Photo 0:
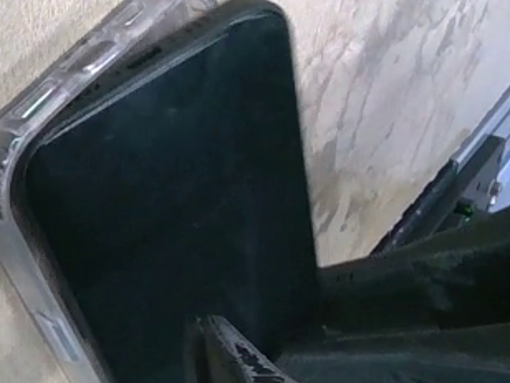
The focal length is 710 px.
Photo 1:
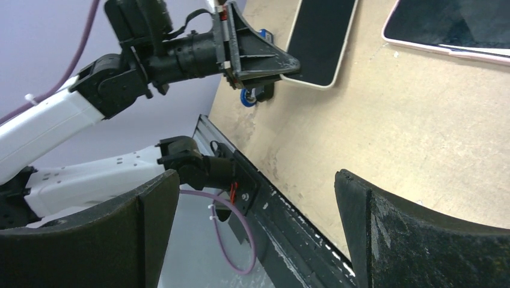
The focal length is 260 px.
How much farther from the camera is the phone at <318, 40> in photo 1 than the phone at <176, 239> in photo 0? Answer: 21.5 centimeters
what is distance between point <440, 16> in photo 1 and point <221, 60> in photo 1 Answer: 23.4 centimeters
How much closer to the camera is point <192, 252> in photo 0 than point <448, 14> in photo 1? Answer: 6.8 centimeters
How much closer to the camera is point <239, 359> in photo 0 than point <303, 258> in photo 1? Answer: 23.2 centimeters
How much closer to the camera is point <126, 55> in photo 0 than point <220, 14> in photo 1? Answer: 17.7 centimeters
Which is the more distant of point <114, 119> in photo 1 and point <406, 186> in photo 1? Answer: point <114, 119> in photo 1
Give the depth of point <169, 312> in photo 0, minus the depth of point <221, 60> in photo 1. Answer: -14.7 centimeters
